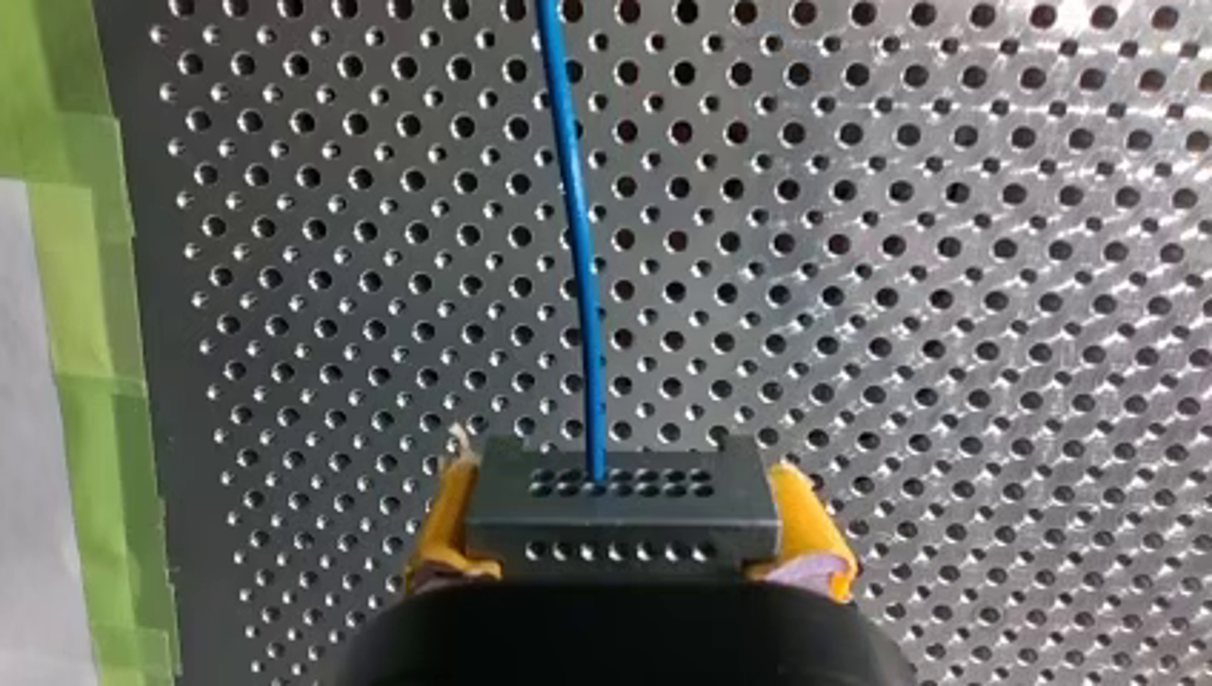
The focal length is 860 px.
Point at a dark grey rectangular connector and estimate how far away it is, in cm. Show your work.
Position in the image: (676, 521)
Opposite edges: (470, 508), (776, 508)
Size in pixels = 776 - 470 = 306 px
Physical size ≈ 4.0 cm
Depth = focal length · physical size / size in pixels = 860 · 4.0 / 306 = 11.2 cm
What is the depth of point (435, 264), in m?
0.336
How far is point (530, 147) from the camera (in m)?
0.318
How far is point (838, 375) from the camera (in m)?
0.341
